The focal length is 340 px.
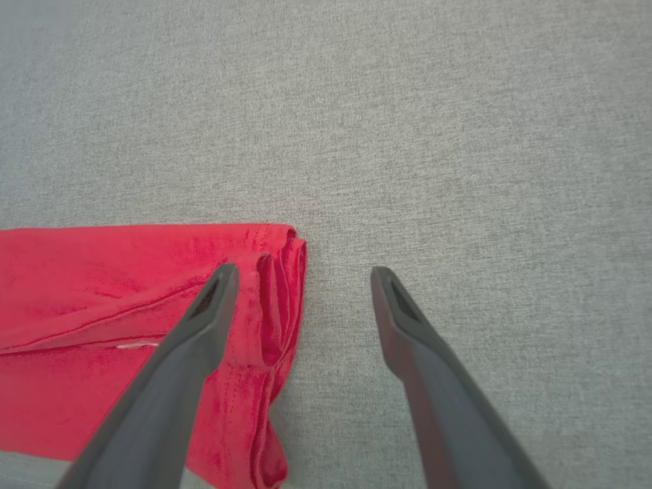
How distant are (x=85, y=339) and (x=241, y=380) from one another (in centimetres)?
9.4

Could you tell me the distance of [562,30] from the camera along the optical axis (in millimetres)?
184

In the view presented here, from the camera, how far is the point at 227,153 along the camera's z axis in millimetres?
191

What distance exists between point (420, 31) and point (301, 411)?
21.5cm

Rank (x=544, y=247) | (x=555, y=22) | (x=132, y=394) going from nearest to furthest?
(x=132, y=394), (x=544, y=247), (x=555, y=22)

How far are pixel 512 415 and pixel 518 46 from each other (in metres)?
0.182

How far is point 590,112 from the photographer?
16.9 centimetres

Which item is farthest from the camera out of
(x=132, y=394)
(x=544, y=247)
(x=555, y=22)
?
(x=555, y=22)

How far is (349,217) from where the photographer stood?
17.2cm

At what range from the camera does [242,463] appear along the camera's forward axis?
14.4 cm

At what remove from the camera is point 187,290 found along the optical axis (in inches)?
6.14

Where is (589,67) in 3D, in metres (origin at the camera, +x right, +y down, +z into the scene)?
(0.133, -0.089, 0.176)

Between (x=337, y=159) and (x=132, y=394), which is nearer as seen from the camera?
(x=132, y=394)

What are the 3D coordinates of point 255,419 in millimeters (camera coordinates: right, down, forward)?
(-31, 77, 143)

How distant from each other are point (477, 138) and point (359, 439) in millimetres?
154

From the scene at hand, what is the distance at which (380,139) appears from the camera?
0.588ft

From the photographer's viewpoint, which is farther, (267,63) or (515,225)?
(267,63)

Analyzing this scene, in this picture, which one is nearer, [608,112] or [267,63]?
[608,112]

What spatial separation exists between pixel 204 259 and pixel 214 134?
0.266 ft

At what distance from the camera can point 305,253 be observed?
167mm

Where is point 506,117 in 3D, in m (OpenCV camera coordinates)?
(0.089, -0.063, 0.174)

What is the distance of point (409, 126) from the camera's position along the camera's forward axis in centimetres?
17.9

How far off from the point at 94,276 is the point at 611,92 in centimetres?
28.6
